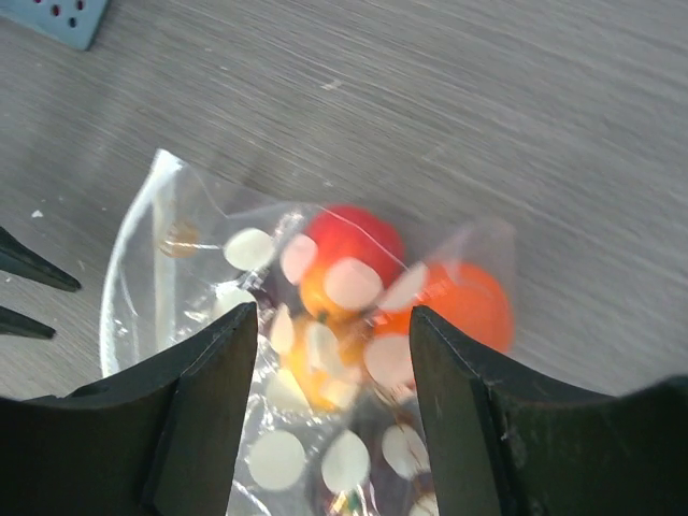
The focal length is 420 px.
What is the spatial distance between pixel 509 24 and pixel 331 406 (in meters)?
0.271

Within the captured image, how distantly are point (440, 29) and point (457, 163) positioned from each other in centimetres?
9.6

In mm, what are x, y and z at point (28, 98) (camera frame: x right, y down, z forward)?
(-273, -145, 368)

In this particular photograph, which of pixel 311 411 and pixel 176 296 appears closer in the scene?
pixel 311 411

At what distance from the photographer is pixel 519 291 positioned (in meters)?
0.271

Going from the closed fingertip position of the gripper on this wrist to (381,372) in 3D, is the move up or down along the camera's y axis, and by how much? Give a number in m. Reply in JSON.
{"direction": "down", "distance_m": 0.037}

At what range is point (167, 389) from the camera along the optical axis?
75 millimetres

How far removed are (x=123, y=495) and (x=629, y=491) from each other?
67 mm

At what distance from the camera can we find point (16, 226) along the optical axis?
14.35 inches

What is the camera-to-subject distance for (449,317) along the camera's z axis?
0.204 metres

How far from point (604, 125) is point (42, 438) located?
1.033 ft

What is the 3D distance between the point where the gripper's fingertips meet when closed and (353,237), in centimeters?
9.1

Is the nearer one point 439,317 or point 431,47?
point 439,317

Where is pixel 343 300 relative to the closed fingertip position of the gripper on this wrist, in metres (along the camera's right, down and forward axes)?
(0.005, 0.001, 0.064)

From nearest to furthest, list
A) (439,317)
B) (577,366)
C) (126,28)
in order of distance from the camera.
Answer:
(439,317), (577,366), (126,28)

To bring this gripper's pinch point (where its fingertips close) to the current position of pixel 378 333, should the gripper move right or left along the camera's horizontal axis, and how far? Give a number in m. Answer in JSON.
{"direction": "right", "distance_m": 0.022}

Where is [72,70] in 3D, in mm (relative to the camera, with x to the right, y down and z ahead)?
(-228, -165, 359)

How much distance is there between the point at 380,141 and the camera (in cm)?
29.6

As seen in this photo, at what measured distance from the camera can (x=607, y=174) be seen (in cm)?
26.2

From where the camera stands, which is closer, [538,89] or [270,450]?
[270,450]

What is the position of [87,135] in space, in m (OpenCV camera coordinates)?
(-0.211, -0.107, 0.352)

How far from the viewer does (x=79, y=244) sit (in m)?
0.349

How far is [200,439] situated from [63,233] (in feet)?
1.108

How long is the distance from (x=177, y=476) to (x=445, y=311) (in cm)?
15.2

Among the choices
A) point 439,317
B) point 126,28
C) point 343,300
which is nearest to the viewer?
point 439,317

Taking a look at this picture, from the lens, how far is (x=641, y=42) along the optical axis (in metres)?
0.262

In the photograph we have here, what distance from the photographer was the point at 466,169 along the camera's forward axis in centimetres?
28.2
